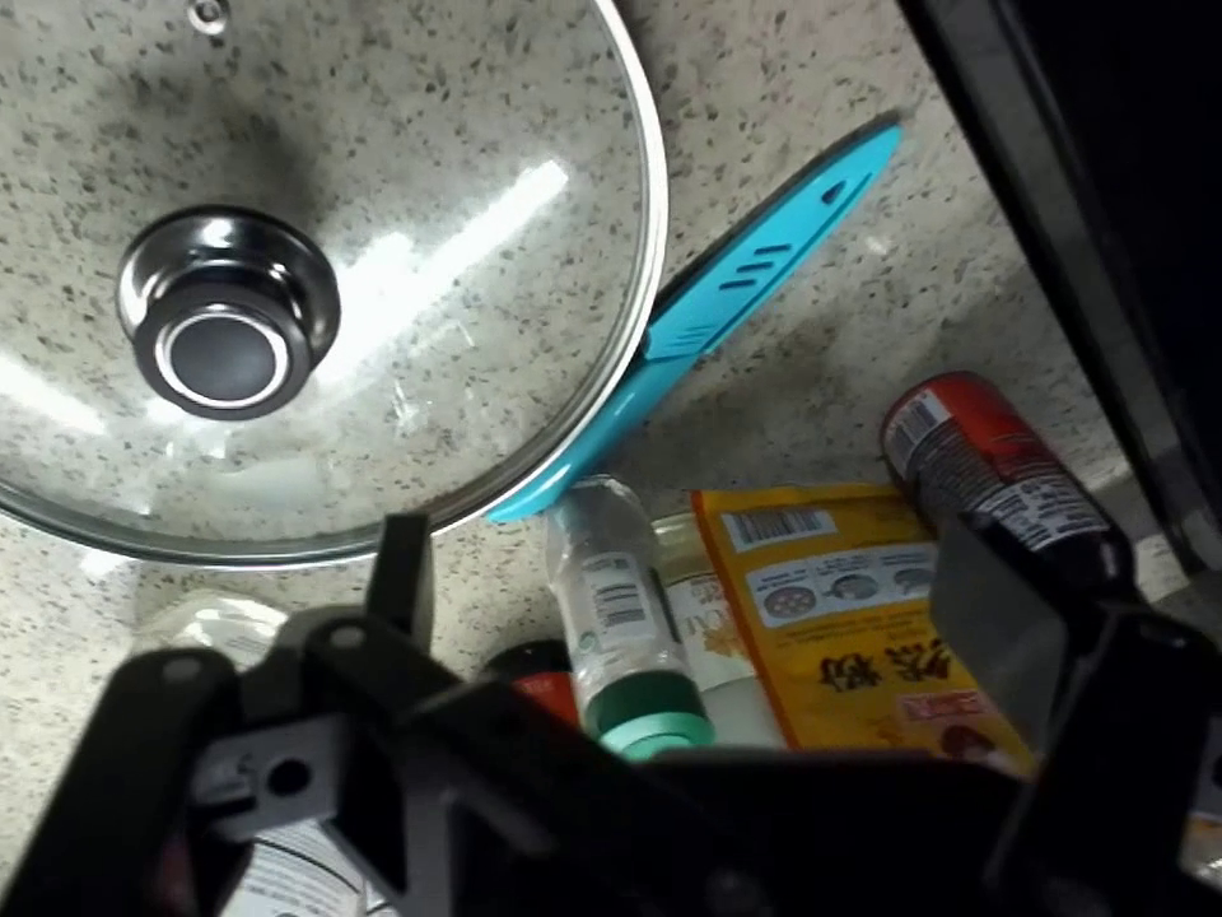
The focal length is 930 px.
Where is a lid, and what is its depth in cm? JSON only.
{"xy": [206, 263], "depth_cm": 24.7}
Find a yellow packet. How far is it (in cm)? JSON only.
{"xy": [822, 552], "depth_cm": 36.5}
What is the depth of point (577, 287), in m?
0.317
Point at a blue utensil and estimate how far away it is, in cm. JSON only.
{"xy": [727, 284], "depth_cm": 31.8}
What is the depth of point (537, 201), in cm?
29.4
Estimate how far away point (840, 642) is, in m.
0.337
